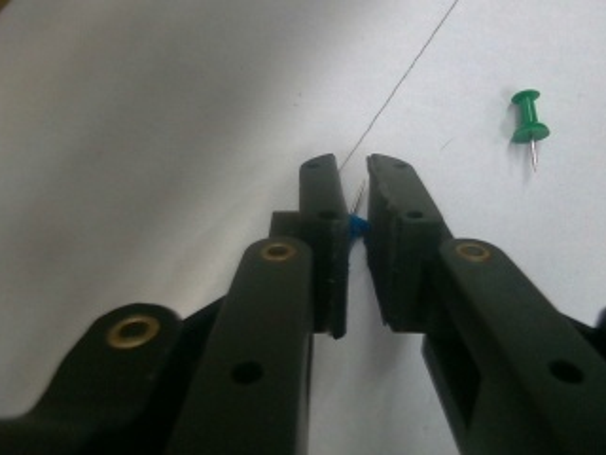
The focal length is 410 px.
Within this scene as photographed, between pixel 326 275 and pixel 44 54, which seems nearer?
pixel 326 275

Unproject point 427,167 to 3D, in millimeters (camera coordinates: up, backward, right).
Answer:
(16, -110, 34)

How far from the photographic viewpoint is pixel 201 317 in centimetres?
7.2

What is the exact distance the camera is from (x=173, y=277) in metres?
0.106

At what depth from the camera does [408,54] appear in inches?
4.56

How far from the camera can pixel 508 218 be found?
108 millimetres

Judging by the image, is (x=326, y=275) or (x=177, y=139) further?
(x=177, y=139)

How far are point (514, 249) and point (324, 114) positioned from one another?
0.205ft

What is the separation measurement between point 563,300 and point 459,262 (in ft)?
0.174

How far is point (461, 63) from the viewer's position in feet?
0.378

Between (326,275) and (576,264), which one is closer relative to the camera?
(326,275)

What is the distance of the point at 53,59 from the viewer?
0.383 feet

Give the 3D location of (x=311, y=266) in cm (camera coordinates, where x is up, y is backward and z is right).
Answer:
(-0.7, -7.4, 0.2)

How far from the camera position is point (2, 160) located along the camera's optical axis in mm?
112

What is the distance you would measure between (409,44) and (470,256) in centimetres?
7.2

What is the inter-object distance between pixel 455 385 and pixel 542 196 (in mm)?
65

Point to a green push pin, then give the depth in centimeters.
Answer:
[527, 118], 10.8 centimeters

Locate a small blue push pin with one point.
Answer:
[356,228]

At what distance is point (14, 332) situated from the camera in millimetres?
105
